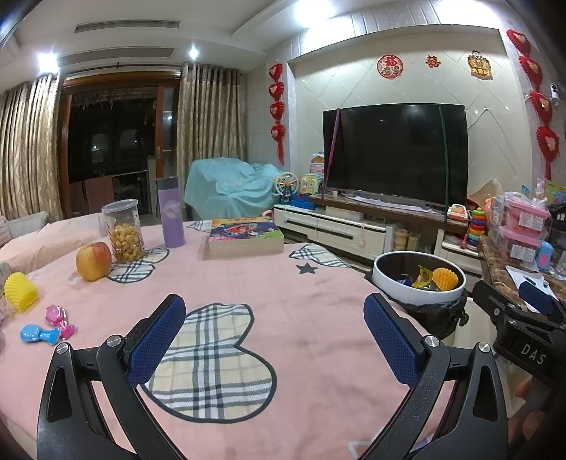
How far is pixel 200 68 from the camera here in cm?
216.2

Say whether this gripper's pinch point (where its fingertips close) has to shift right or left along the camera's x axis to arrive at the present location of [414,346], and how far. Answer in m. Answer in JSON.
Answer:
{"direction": "right", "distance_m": 0.052}

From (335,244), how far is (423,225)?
0.704 m

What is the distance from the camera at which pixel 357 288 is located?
1.163 feet

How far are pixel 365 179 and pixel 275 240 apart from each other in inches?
52.05

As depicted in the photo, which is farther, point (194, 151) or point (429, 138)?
point (194, 151)

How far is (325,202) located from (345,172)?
305 millimetres

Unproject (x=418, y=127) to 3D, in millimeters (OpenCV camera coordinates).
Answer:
(975, -706, 1093)

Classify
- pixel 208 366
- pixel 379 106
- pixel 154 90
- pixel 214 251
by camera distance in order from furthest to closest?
pixel 154 90 → pixel 379 106 → pixel 214 251 → pixel 208 366

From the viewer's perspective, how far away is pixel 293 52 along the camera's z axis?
1.800 metres

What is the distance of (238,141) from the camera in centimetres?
286.0

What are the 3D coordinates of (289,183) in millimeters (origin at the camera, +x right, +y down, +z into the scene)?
(168, -482, 2110)

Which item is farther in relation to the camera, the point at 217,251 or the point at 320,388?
the point at 217,251

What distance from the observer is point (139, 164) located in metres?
3.036

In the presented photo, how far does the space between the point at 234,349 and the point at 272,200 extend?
1970 mm

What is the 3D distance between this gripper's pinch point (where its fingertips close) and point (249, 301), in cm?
21.9

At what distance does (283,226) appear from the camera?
2092 mm

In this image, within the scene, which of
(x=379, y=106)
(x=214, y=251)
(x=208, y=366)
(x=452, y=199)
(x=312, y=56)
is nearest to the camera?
(x=208, y=366)

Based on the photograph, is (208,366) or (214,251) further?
(214,251)

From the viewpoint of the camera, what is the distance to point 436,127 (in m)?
0.986

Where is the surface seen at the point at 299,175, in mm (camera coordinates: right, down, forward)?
(294, -615, 2286)

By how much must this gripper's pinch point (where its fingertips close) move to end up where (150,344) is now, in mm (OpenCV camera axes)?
(-49, 10, -61)

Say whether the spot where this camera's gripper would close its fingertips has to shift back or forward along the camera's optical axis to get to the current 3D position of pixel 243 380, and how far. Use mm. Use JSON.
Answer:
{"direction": "forward", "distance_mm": 59}

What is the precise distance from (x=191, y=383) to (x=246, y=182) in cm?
211.8

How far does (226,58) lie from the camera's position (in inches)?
82.96

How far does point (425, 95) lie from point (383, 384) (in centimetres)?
185.0

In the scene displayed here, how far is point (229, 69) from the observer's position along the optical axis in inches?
95.00
